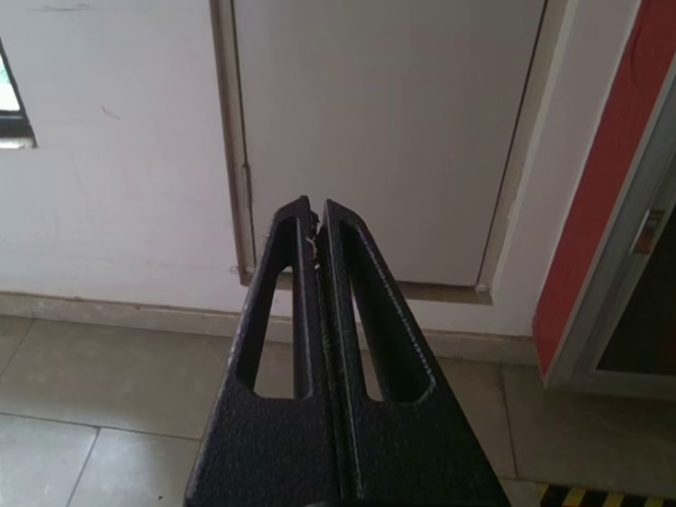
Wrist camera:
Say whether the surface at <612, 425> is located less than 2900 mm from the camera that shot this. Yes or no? Yes
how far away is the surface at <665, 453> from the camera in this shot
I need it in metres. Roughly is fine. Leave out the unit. 1.32
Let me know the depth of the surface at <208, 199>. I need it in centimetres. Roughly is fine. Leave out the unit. 122
